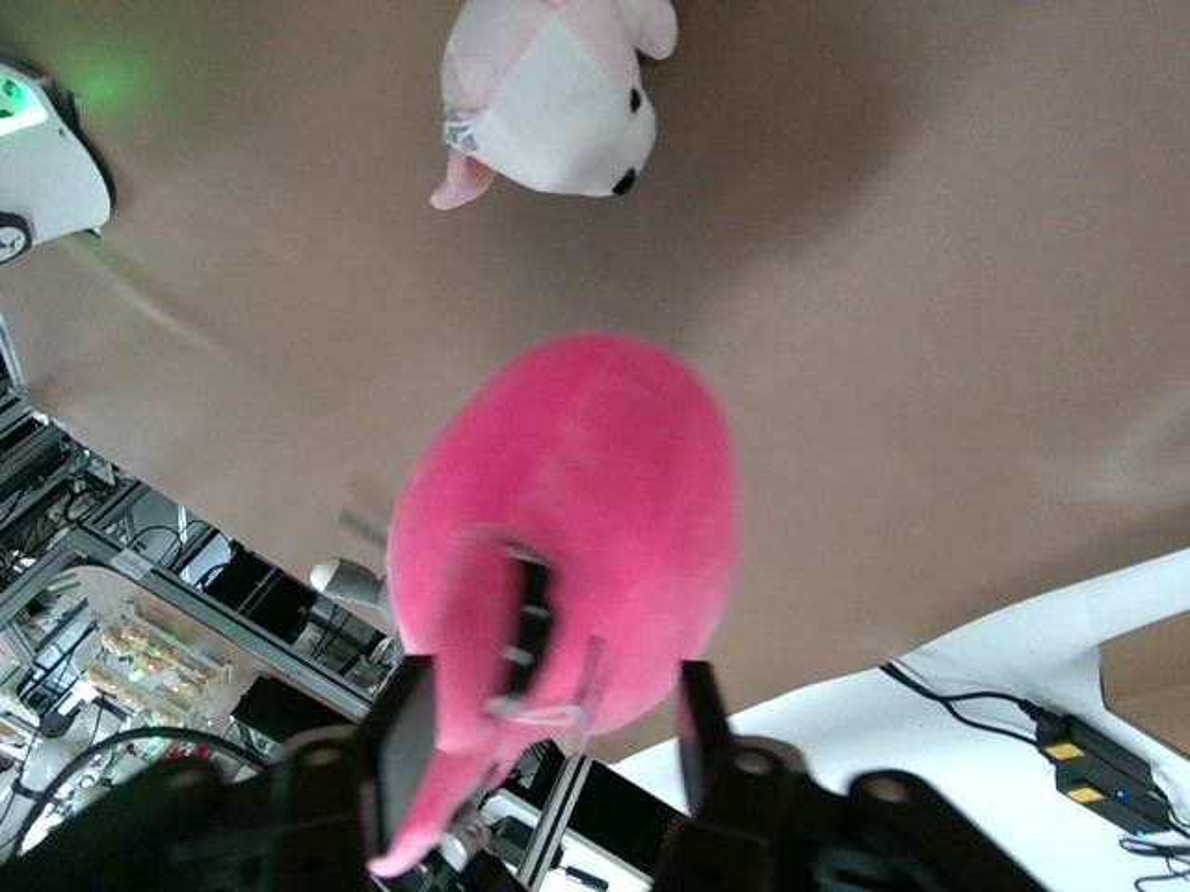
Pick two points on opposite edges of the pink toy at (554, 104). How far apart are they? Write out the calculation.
Real size: about 9.4 cm
Edges: (445, 104), (649, 104)
Size in the image = 649 - 445 = 204 px
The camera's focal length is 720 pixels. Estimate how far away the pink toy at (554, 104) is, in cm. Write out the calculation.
Depth = focal length * real size / size in the image = 720 * 9.4 / 204 = 33.2 cm
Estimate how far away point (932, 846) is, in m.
0.095
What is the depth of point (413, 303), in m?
0.670
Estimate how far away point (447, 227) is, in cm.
59.0
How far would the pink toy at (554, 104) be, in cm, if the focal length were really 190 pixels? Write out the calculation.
Depth = focal length * real size / size in the image = 190 * 9.4 / 204 = 8.8 cm
